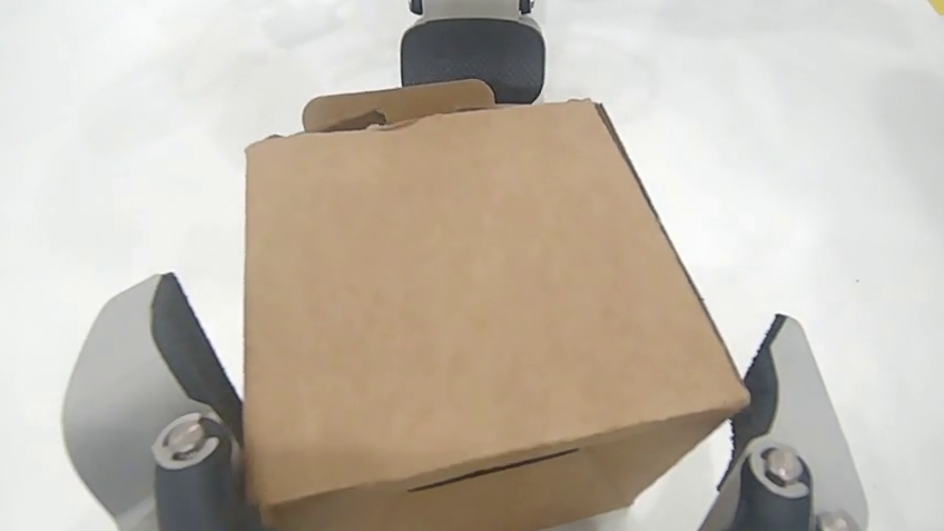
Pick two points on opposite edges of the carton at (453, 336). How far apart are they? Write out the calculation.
Physical size ≈ 8.0 cm
Edge pixels: (245, 367), (702, 301)
Size in pixels = √((702 − 245)² + (367 − 301)²) = 462 px
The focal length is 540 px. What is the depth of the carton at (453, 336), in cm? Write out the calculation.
Distance from the camera = focal length × physical size / size in pixels = 540 × 8.0 / 462 = 9.4 cm
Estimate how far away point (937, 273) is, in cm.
20.2
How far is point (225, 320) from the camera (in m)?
0.184
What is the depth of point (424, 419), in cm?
8.2
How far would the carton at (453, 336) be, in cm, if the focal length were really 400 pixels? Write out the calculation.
Distance from the camera = focal length × physical size / size in pixels = 400 × 8.0 / 462 = 6.9 cm
